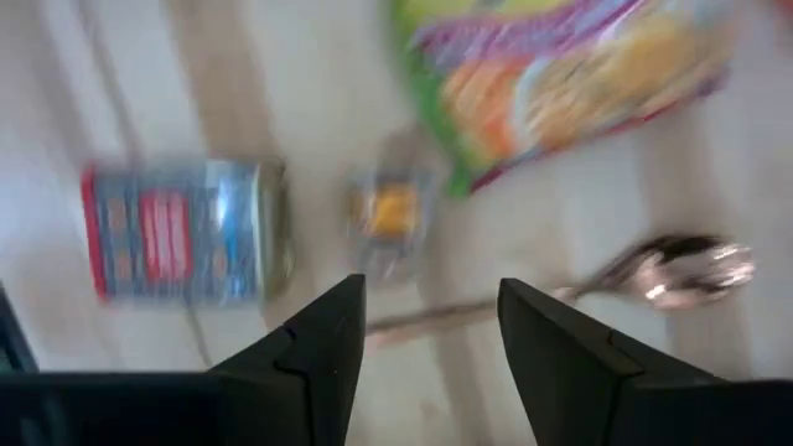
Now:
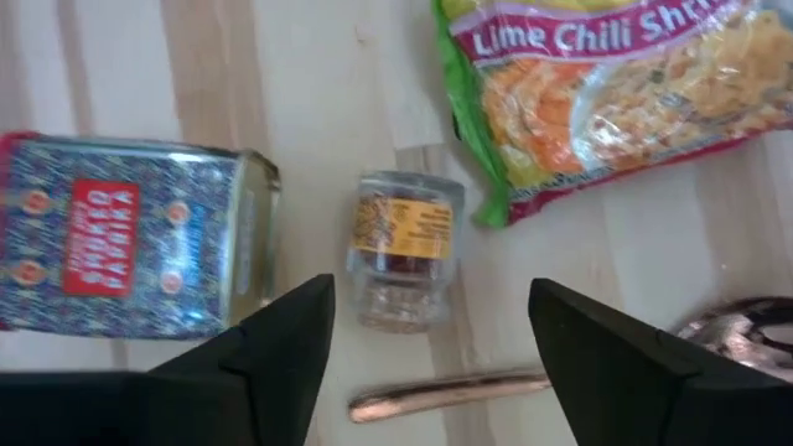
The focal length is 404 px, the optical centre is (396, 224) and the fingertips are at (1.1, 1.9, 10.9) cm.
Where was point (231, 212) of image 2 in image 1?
[254, 209]
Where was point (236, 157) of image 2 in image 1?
[252, 169]
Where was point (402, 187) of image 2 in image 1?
[381, 175]
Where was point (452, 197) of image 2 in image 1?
[420, 179]
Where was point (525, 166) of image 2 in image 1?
[480, 147]
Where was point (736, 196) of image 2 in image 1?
[666, 154]
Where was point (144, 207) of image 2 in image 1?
[191, 211]
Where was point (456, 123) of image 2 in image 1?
[425, 112]
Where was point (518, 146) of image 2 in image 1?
[473, 132]
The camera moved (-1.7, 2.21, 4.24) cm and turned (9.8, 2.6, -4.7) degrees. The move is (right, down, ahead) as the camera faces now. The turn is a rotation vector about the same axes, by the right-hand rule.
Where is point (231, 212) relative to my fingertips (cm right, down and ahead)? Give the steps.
Match in image 1: (254, 209)
Lens distortion: small
Corrected for the turn = (254, 209) rotated by (-9.8, -2.6, 4.7) degrees = (231, 266)
Disparity in y = 266 − 212 = 54 px
Pixels from centre = 266 − 224 = 42 px
Depth = (focal length × move down − pixels from centre × move ahead) / disparity = (404 × 2.21 − 42 × 4.24) / 54 = (892.84 − 178.08) / 54 = 714.76 / 54 = 13.2 cm
Right of the camera = (x − centre x) × depth / focal length = (231 − 396) × 13.2 / 404 = -5.4 cm
Down from the camera = (y − centre y) × depth / focal length = (212 − 224) × 13.2 / 404 = -0.4 cm
Offset = (right, down, depth) − fingertips = (-5.4, -0.4, 13.2) − (1.1, 1.9, 10.9) = (-6.5, -2.3, 2.3) cm
Between the fingers? no
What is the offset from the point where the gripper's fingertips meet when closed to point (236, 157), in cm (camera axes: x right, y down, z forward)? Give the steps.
Match in image 1: (252, 169)
Lens distortion: small
Corrected for the turn = (252, 169) rotated by (-9.8, -2.6, 4.7) degrees = (235, 226)
Disparity in y = 226 − 157 = 69 px
Pixels from centre = 226 − 224 = 2 px
Depth = (focal length × move down − pixels from centre × move ahead) / disparity = (404 × 2.21 − 2 × 4.24) / 69 = (892.84 − 8.48) / 69 = 884.36 / 69 = 12.8 cm
Right of the camera = (x − centre x) × depth / focal length = (236 − 396) × 12.8 / 404 = -5.1 cm
Down from the camera = (y − centre y) × depth / focal length = (157 − 224) × 12.8 / 404 = -2.1 cm
Offset = (right, down, depth) − fingertips = (-5.1, -2.1, 12.8) − (1.1, 1.9, 10.9) = (-6.2, -4.0, 1.9) cm
Between the fingers? no
